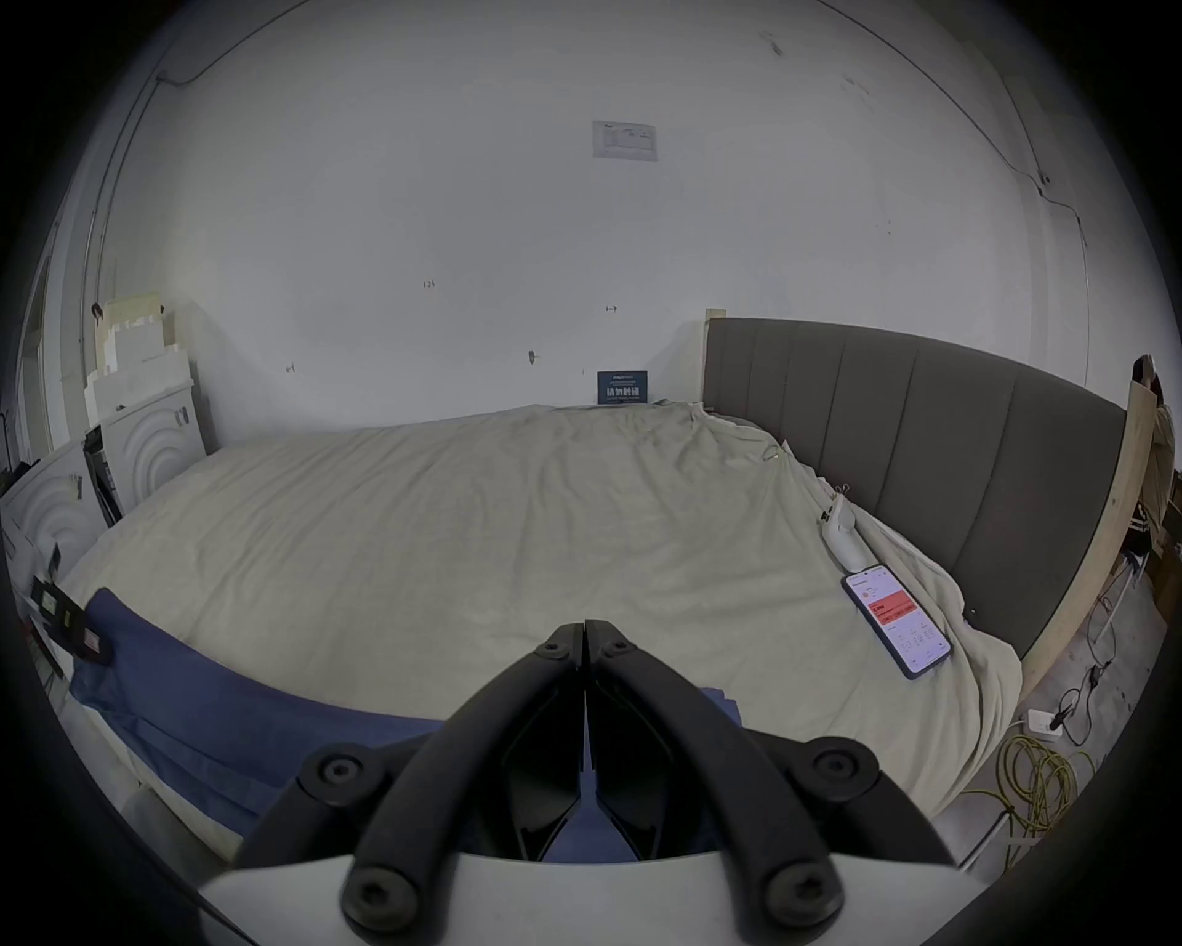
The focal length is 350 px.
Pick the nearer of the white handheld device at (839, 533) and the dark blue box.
The white handheld device

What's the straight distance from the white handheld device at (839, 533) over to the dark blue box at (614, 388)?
920 mm

